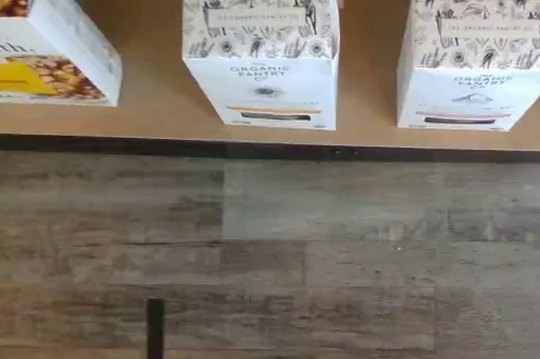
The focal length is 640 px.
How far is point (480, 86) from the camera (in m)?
0.548
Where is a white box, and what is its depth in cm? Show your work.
Position in the image: (260, 45)
Edge pixels: (183, 53), (338, 58)
Apparent span = √((338 − 183)² + (58 − 53)²) = 155 px
True span ≈ 12.2 cm
Depth = focal length × true span / apparent span = 640 × 12.2 / 155 = 50.4 cm
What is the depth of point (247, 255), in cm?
74.5
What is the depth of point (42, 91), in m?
0.642
